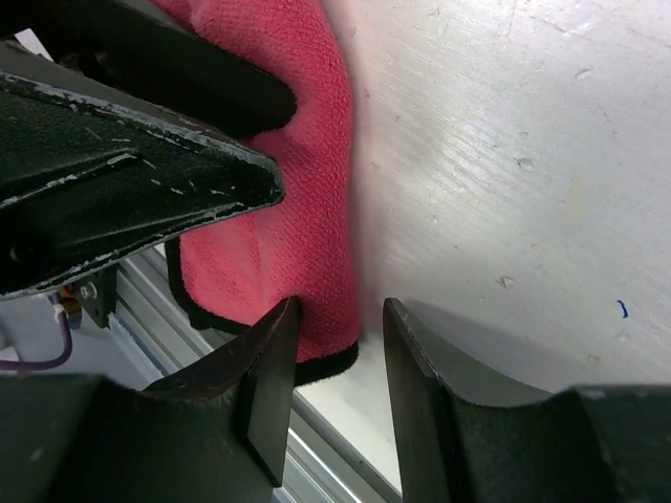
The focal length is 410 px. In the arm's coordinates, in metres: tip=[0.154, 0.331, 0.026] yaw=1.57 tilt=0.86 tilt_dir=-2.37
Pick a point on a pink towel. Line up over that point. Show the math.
Pink towel: pixel (238, 264)
Going straight down, the gripper lands at: (340, 307)
Error right in the picture ≈ -0.055 m
Error up in the picture ≈ 0.005 m
Picture right, in the arm's axes = (cos(yaw), sin(yaw)) = (cos(1.57), sin(1.57)) = (0.001, 1.000)
Picture up, in the arm's axes = (-sin(yaw), cos(yaw)) = (-1.000, 0.001)
Move = error right * picture right + error up * picture up = -0.055 * (0.001, 1.000) + 0.005 * (-1.000, 0.001) = (-0.005, -0.055) m
Target = tip + move = (0.154, 0.331) + (-0.005, -0.055) = (0.149, 0.276) m
Length of the move = sqrt((-0.005)^2 + (-0.055)^2) = 0.055 m
Already lined up (within 0.02 m)? 0.055 >= 0.02, so no
